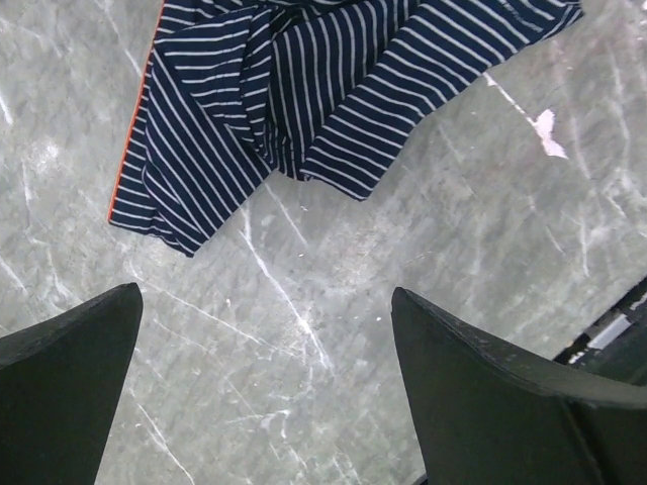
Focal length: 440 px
Which sits further from the lens, the spot at [37, 36] or the spot at [615, 103]? Answer: The spot at [615, 103]
Which sits further from the lens, the spot at [477, 56] or the spot at [627, 249]? Answer: The spot at [627, 249]
Please report the distance between the lens and the spot at [540, 166]. Answer: About 27.6 centimeters
